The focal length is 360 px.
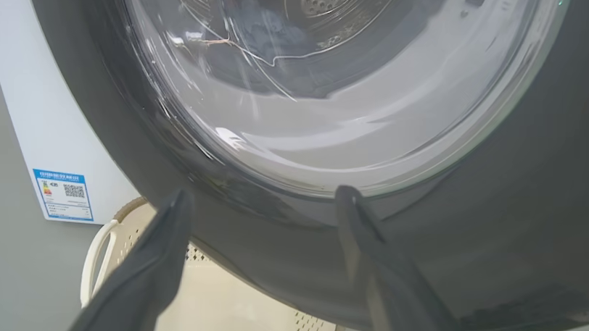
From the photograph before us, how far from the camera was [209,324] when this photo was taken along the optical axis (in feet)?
1.686

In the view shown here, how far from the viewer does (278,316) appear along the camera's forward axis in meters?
0.546

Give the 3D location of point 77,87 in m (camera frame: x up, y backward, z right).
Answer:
(0.074, -0.321, -0.206)

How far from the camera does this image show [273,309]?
0.551m

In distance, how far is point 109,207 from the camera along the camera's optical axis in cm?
51.0

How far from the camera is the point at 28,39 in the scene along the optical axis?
1.058ft

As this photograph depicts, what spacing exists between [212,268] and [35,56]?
15.02 inches

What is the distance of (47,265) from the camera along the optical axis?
1.627 feet

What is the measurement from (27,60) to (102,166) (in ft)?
0.525

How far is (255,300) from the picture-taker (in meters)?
0.555

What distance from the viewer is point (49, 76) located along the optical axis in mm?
351

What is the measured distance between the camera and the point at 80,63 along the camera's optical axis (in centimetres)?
31.1

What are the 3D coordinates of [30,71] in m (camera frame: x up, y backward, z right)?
(0.098, -0.346, -0.276)

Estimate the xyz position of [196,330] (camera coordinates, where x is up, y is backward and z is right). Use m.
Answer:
(-0.228, -0.504, -0.135)
